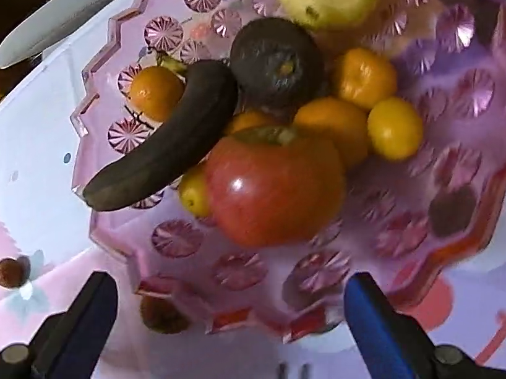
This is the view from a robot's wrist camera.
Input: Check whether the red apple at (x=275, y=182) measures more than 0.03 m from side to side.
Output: yep
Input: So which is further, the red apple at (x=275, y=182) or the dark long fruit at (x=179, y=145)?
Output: dark long fruit
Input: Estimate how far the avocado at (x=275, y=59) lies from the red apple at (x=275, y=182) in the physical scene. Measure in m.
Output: 0.078
